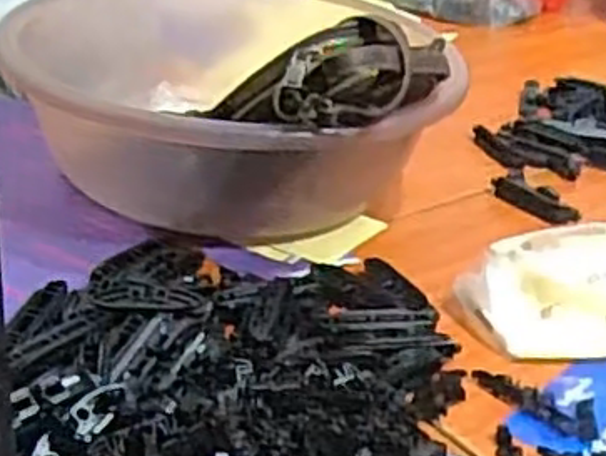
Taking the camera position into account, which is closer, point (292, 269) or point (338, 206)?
point (292, 269)

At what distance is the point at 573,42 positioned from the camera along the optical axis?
1.24 metres

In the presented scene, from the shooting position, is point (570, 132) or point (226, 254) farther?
point (570, 132)

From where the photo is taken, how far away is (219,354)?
1.774ft

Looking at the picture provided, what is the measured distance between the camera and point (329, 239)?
0.76 m

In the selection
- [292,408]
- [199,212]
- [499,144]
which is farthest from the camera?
[499,144]

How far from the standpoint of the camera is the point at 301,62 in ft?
2.17

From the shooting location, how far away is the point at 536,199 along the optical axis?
0.84 m

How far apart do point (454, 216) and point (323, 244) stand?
133 millimetres

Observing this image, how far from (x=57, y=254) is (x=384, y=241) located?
0.817 feet

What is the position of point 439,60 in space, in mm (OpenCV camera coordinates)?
(97, -119, 722)

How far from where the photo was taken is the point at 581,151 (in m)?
0.94

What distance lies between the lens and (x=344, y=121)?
0.64 meters

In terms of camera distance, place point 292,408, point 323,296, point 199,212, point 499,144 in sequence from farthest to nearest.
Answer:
1. point 499,144
2. point 199,212
3. point 323,296
4. point 292,408

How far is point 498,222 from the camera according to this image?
813mm

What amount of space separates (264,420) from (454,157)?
1.680 ft

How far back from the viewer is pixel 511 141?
956 millimetres

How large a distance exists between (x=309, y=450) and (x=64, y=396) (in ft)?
0.44

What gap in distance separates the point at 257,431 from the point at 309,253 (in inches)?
11.10

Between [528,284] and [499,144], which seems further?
[499,144]

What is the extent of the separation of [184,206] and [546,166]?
1.173 ft

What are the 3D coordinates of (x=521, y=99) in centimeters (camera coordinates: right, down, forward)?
(23.2, -13.6, 107.8)

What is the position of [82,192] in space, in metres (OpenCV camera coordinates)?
(-0.172, -0.027, 0.772)
